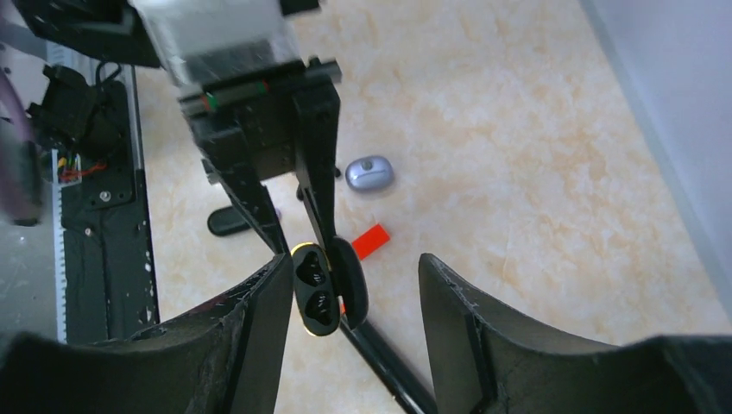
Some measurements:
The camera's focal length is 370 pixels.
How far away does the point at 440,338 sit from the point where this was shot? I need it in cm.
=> 10.8 centimetres
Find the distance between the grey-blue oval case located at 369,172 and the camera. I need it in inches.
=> 19.5 inches
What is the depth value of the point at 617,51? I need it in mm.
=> 556 millimetres
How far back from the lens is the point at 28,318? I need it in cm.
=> 48.7 centimetres
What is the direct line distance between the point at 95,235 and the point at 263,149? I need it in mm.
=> 439 millimetres
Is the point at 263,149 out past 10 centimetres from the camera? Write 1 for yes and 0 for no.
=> 1
